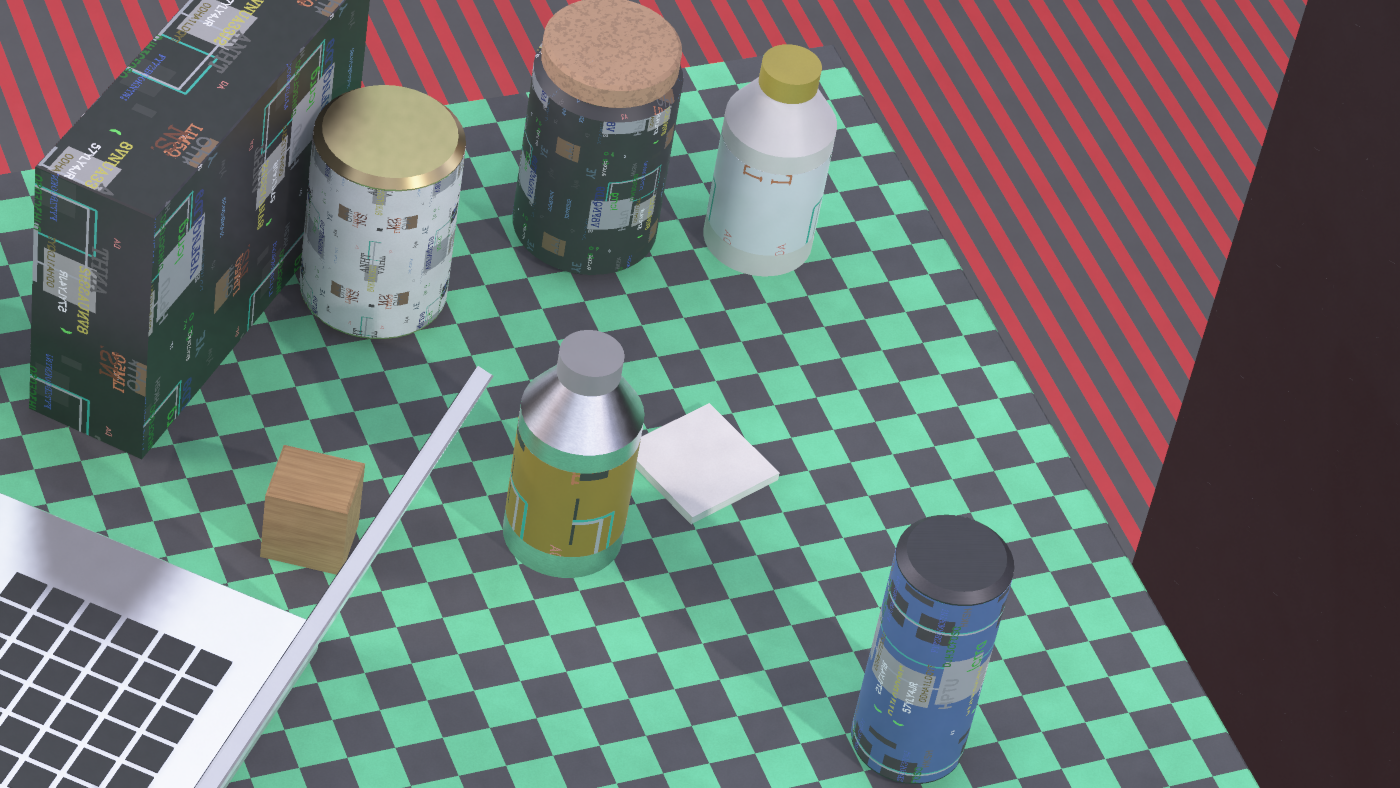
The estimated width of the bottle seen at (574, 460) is 6cm.
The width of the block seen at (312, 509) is 4cm.
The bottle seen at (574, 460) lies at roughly 192cm from the camera.
